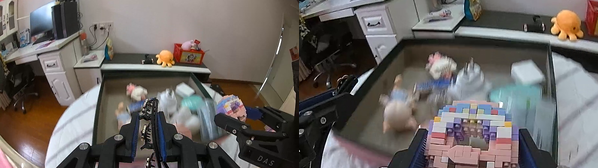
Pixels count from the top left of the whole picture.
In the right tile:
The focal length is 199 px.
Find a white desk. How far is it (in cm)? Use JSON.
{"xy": [353, 6], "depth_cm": 104.1}
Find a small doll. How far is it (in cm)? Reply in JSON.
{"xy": [398, 108], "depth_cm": 25.5}
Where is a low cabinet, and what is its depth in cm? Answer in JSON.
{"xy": [587, 47], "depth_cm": 90.9}
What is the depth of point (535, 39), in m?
1.001
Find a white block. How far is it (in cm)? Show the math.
Location: (527, 72)
Opposite edges: (511, 72), (542, 72)
Size in the image = 542 - 511 = 31 px
Real size: about 5.0 cm
Depth = focal length * real size / size in the image = 199 * 5.0 / 31 = 32.1 cm
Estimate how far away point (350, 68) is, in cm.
177.9
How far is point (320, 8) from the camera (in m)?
1.293
